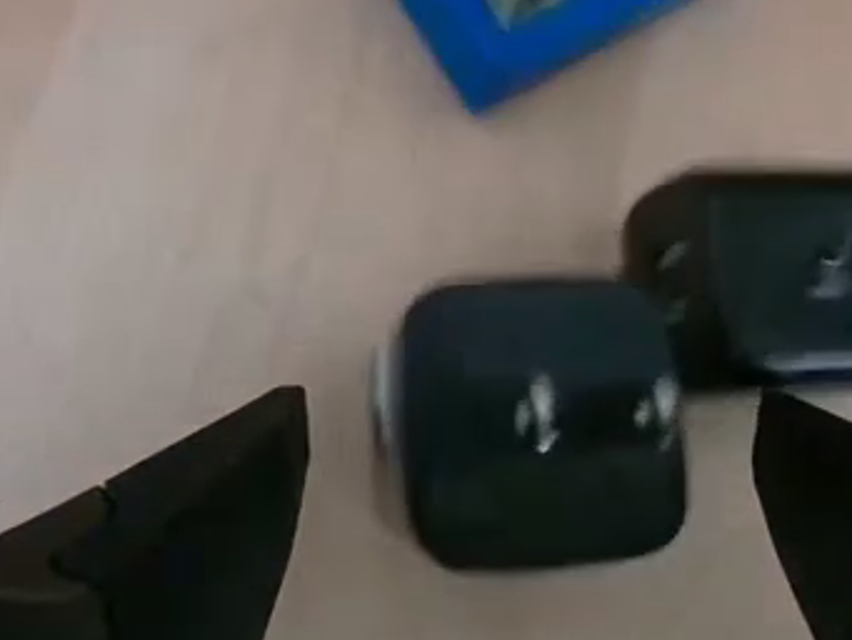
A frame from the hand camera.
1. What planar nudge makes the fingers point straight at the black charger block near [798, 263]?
right by 3.6 cm and up by 2.1 cm
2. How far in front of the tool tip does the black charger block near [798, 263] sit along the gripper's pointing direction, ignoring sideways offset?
0.6 cm
